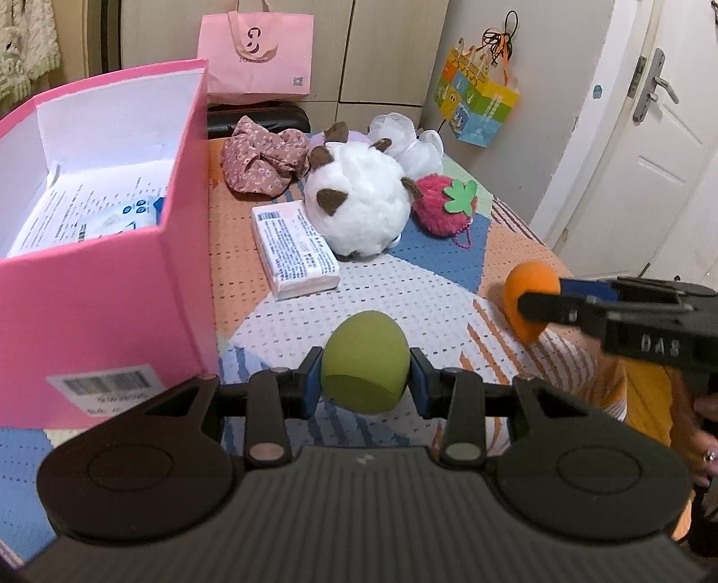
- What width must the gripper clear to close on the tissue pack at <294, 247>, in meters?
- About 0.042 m.
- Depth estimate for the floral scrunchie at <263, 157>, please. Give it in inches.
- 10.9 in or so.
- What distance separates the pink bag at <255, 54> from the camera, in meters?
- 0.700 m.
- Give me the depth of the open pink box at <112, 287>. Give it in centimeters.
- It's 6.9 cm away.
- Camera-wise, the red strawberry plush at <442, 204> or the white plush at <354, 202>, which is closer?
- The white plush is nearer.
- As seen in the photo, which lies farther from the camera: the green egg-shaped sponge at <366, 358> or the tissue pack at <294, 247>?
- The tissue pack is the more distant one.
